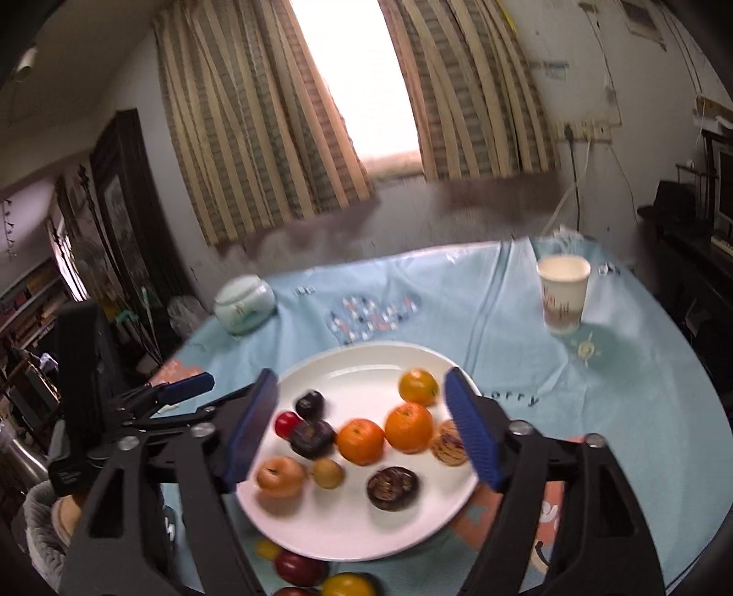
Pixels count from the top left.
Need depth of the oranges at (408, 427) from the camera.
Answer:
22.3 cm
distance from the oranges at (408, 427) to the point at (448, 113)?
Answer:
87.0 cm
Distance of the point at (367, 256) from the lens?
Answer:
116.8 cm
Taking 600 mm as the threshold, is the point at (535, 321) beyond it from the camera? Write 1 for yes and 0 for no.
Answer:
0
